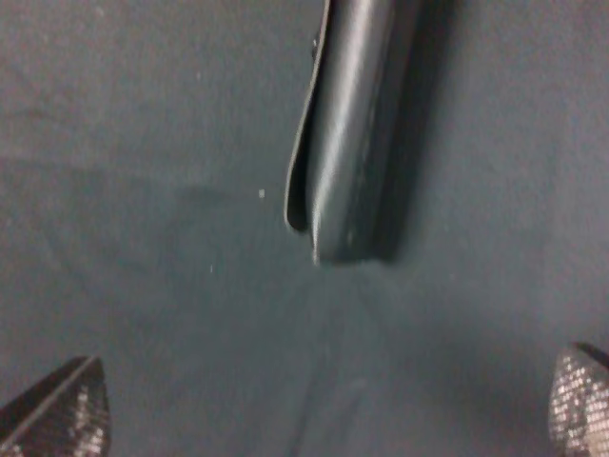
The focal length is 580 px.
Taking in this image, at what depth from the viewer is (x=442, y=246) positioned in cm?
30.7

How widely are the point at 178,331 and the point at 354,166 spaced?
0.14m

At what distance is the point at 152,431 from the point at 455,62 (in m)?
0.25

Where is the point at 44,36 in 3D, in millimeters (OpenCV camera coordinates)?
(-131, -96, 293)

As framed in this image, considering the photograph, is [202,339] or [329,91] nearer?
[329,91]

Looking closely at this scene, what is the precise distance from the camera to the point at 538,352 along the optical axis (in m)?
0.32

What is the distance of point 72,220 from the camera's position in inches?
11.99

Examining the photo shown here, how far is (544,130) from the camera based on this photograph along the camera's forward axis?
29.9 centimetres

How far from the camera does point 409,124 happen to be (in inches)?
11.73

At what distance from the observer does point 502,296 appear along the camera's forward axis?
0.31 metres

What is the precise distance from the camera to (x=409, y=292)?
311 mm

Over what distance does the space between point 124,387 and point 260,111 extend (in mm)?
165

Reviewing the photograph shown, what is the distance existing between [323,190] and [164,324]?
130mm

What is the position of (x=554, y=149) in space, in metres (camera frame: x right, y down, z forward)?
(0.127, -0.041, 0.300)

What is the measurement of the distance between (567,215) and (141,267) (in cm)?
22.5

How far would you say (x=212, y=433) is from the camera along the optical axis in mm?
321

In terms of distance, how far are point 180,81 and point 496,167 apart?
16.8 cm

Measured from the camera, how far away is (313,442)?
1.060 ft

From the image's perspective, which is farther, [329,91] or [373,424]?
[373,424]

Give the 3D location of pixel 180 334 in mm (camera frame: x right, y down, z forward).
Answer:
(-68, 57, 313)

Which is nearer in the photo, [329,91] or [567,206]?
[329,91]
